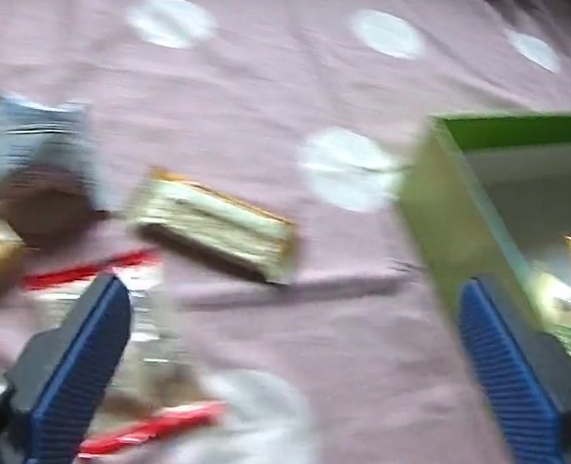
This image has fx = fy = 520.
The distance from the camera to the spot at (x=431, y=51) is 45.1 centimetres.
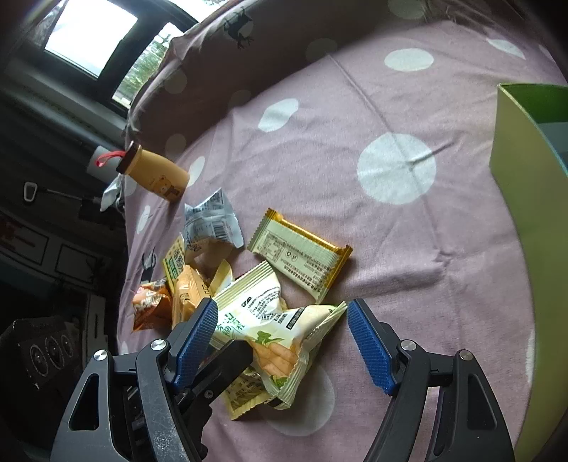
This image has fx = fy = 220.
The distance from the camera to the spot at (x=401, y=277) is 12.0 centimetres.
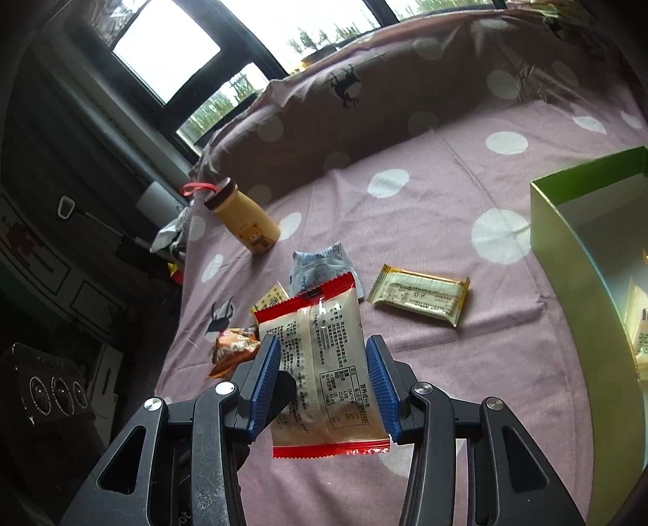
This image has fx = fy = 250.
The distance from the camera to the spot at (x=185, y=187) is 34.7 centimetres.
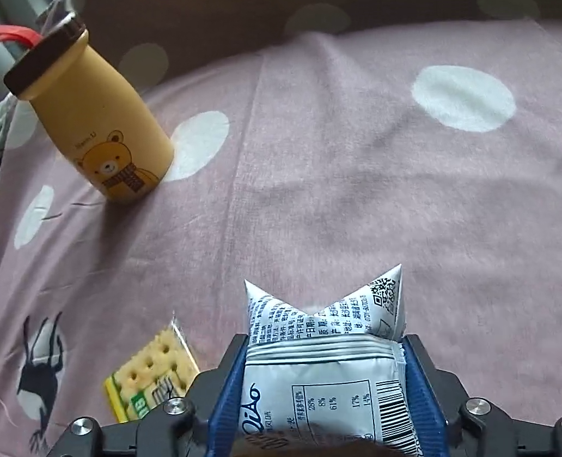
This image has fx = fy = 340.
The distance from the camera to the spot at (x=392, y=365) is 8.7 centimetres.
